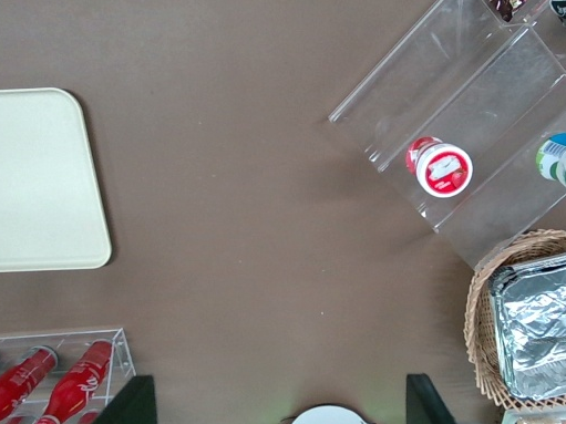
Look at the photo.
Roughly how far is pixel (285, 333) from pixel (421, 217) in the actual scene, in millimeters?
280

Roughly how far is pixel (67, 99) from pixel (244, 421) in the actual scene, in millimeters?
571

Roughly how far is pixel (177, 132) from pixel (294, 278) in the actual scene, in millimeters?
268

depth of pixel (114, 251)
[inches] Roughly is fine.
26

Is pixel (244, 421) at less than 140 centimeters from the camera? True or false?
True.

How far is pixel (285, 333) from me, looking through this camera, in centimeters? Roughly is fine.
70

